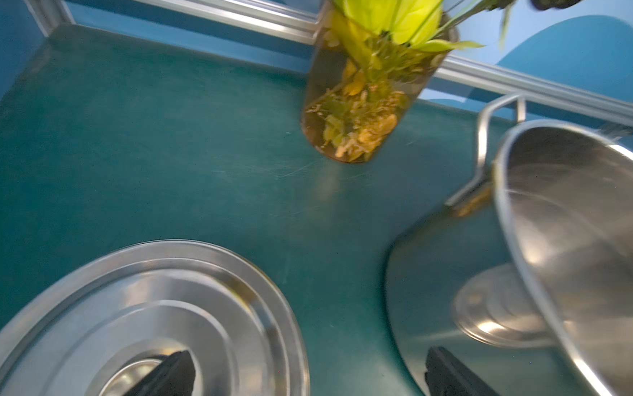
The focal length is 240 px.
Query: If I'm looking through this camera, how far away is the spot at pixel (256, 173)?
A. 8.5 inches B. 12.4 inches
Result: B.
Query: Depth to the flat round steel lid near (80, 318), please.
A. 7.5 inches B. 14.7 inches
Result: A.
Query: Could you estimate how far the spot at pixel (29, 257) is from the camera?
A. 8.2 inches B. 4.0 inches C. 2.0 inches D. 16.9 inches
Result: A.
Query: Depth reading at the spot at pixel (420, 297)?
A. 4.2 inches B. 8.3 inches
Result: B.
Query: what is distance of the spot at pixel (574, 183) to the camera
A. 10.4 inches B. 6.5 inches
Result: A.
